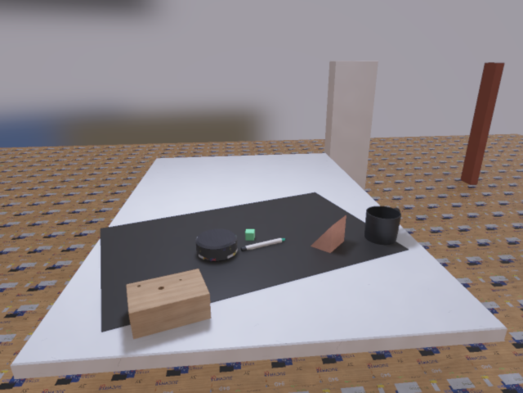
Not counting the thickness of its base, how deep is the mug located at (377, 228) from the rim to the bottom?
Approx. 2.2 inches.
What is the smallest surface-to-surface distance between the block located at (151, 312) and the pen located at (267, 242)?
Approx. 5.8 inches.
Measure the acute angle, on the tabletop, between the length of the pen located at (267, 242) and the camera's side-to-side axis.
Approx. 25 degrees.
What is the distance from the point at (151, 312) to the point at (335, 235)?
Approx. 15.5 inches.
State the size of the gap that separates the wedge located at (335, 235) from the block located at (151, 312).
Approx. 10.3 inches.
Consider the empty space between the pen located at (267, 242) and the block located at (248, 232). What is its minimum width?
Approx. 1.1 inches.
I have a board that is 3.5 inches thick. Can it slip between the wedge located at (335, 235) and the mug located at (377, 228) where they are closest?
No.
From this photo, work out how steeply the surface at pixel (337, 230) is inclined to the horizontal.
Approx. 90 degrees.
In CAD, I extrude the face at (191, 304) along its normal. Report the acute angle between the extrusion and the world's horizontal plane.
Approx. 0 degrees.
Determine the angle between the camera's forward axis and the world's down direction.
Approx. 69 degrees.
